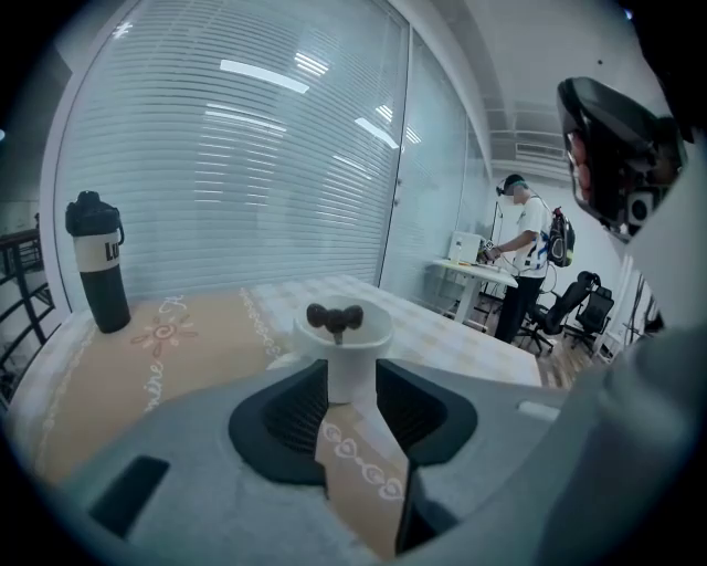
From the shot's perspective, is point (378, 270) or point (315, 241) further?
point (378, 270)

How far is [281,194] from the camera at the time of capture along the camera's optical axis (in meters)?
0.413

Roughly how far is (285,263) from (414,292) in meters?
0.983

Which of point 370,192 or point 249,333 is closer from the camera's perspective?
point 249,333

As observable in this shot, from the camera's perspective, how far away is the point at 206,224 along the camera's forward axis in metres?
0.311

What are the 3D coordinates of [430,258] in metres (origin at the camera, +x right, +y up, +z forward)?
(0.585, 0.179, 1.215)

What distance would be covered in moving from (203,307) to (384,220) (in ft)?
2.372

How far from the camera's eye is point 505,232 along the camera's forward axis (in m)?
2.842

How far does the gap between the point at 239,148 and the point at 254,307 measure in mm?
390

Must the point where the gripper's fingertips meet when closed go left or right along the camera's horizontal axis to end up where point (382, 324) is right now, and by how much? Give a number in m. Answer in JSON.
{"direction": "right", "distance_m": 0.025}

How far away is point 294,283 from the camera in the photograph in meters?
0.473

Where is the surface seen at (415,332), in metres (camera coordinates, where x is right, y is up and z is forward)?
(0.125, -0.104, 0.320)

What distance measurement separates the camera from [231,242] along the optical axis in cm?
36.5

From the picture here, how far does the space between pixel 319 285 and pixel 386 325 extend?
0.336 meters

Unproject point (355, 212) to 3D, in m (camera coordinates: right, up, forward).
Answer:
(0.003, 0.260, 0.607)

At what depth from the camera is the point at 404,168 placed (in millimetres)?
703

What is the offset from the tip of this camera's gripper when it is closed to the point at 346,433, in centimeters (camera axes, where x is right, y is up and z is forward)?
(-1.5, -9.1, 1.5)

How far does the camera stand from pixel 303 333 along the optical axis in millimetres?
138

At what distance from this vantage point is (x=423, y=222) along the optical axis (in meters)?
0.980

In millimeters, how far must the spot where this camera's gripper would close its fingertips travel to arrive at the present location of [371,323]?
91

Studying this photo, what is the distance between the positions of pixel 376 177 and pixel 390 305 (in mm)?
525

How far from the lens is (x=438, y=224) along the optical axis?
3.764 feet

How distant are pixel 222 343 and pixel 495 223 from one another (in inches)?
129.34

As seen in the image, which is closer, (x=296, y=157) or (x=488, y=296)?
(x=296, y=157)

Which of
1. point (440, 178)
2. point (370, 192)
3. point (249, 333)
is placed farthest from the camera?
point (440, 178)

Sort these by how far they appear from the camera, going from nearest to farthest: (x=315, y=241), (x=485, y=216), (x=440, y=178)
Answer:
(x=315, y=241)
(x=440, y=178)
(x=485, y=216)

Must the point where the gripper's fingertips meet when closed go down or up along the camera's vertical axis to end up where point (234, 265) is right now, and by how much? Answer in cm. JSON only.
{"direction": "up", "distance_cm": 9.4}
